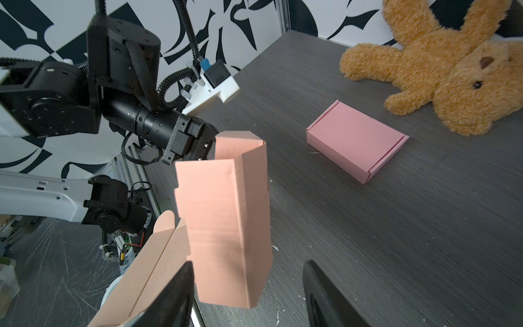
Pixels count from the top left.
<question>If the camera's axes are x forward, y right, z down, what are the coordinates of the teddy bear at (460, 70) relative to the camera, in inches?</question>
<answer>[12.2, 14.0, -5.8]</answer>
